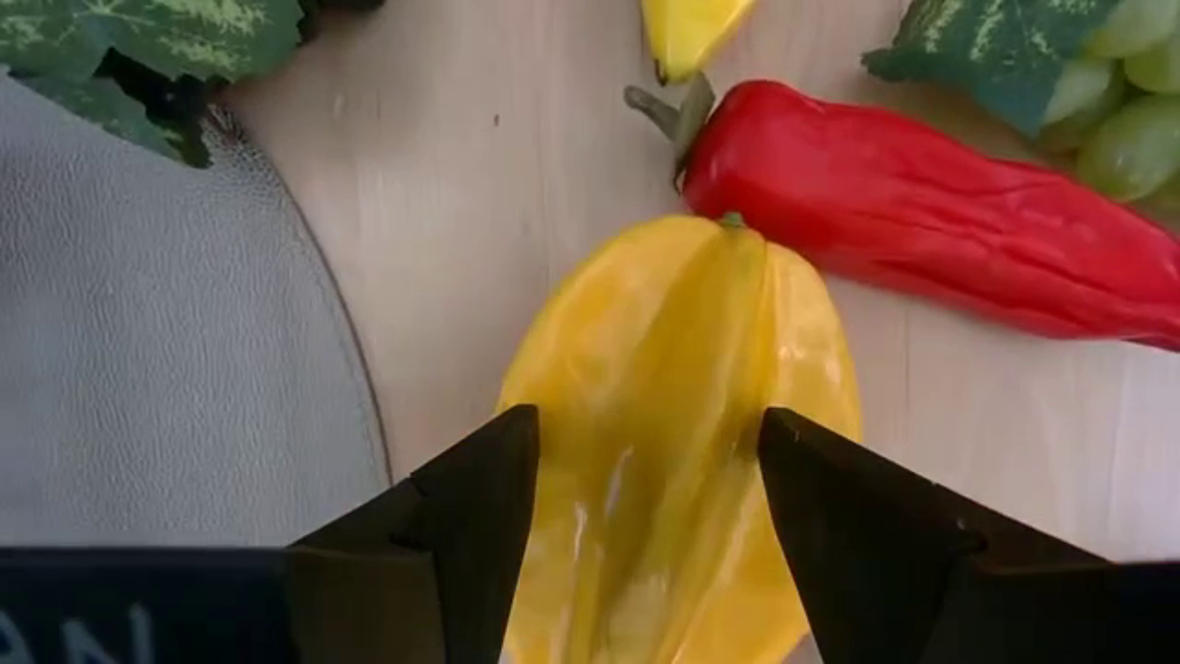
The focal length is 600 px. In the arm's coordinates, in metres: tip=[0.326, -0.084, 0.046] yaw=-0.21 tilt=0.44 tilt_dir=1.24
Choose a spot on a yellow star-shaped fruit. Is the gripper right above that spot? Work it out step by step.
Yellow star-shaped fruit: at (683, 415)
Where the gripper would land: (650, 442)
Offset right in the image ≈ 0.005 m
Offset up in the image ≈ 0.005 m
Image right, in the arm's axes = (cos(yaw), sin(yaw)) = (cos(-0.21), sin(-0.21)) = (0.978, -0.208)
Image up, in the arm's axes = (-sin(yaw), cos(yaw)) = (0.208, 0.978)
Move = offset right * image right + offset up * image up = 0.005 * (0.978, -0.208) + 0.005 * (0.208, 0.978) = (0.006, 0.004) m
New position = tip + move = (0.326, -0.084) + (0.006, 0.004) = (0.332, -0.080) m
Distance to move = sqrt(0.006^2 + 0.004^2) = 0.007 m
Lined up (within 0.02 m)? 0.007 < 0.02, so yes
